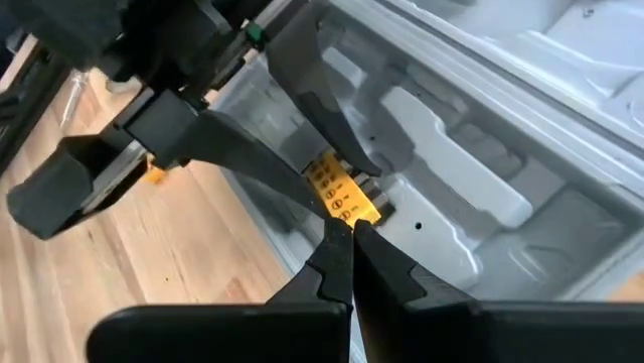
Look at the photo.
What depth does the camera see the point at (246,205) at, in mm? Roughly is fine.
Approximately 200 millimetres.
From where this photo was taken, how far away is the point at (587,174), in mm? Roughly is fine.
Approximately 117 millimetres.
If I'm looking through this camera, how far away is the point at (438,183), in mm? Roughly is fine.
Approximately 143 millimetres.
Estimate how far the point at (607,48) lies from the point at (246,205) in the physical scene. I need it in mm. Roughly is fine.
Approximately 188 millimetres.
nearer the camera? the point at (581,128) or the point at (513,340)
The point at (513,340).
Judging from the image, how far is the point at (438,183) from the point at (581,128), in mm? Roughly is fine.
Approximately 55 millimetres.
